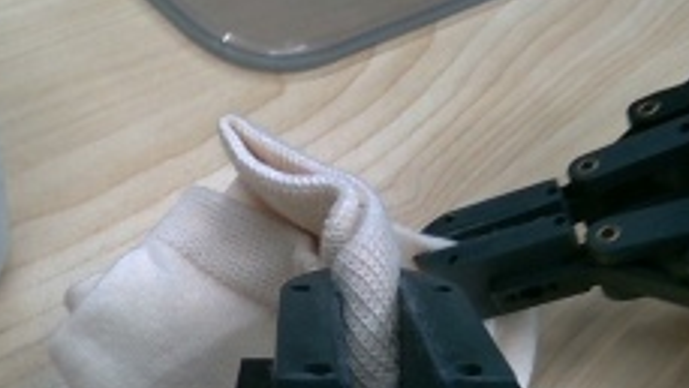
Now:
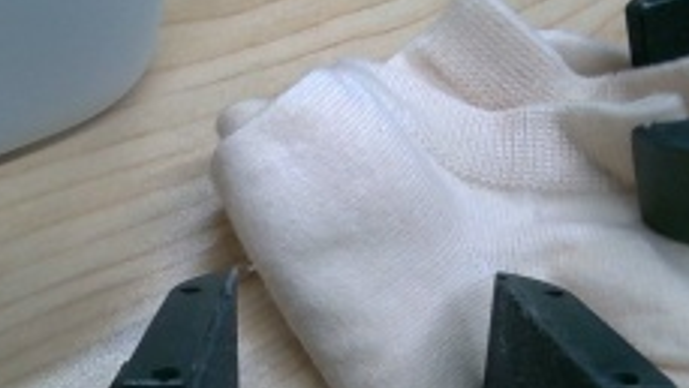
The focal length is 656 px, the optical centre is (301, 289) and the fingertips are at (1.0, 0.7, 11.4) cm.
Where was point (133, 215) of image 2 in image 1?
out of view
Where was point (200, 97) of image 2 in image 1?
[53, 288]
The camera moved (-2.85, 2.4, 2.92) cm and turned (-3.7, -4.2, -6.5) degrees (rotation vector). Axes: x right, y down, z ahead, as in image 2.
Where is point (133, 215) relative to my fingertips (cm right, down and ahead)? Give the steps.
In image 1: out of view, so can't triangulate
Estimated depth ≈ 12.4 cm
Right of the camera = (x − centre x) × depth / focal length = (133 − 301) × 12.4 / 656 = -3.2 cm
Down from the camera = (y − centre y) × depth / focal length = (215 − 289) × 12.4 / 656 = -1.4 cm
From the fingertips = (right, down, depth) − fingertips = (-3.2, -1.4, 12.4) − (1.0, 0.7, 11.4) = (-4.2, -2.1, 1.0) cm
If I closed now, would that point be between the fingertips? no
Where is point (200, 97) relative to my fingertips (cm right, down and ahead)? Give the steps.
In image 1: (53, 288)
Lens distortion: small
Corrected for the turn = (53, 288) rotated by (3.7, 4.2, 6.5) degrees = (110, 221)
Parallax in y = 221 − 97 = 124 px
Pixels from centre = 221 − 289 = -68 px
Depth = (focal length × move down − pixels from centre × move ahead) / parallax = (656 × 2.4 − (-68) × 2.92) / 124 = (1574.4 − (-198.56)) / 124 = 1772.96 / 124 = 14.3 cm
Right of the camera = (x − centre x) × depth / focal length = (200 − 301) × 14.3 / 656 = -2.2 cm
Down from the camera = (y − centre y) × depth / focal length = (97 − 289) × 14.3 / 656 = -4.2 cm
From the fingertips = (right, down, depth) − fingertips = (-2.2, -4.2, 14.3) − (1.0, 0.7, 11.4) = (-3.2, -4.9, 2.9) cm
If I closed now, would that point be between the fingertips? no
